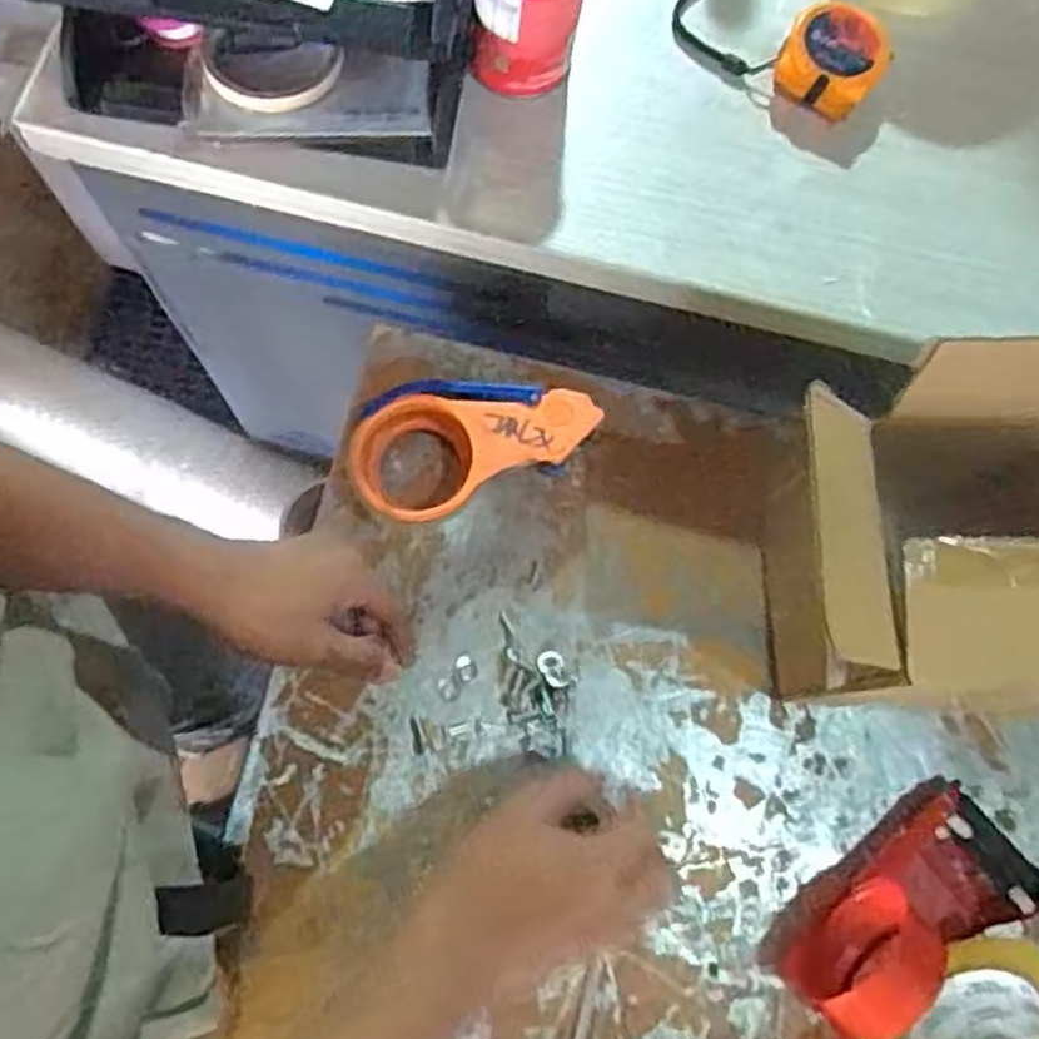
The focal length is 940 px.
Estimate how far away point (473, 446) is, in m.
0.588
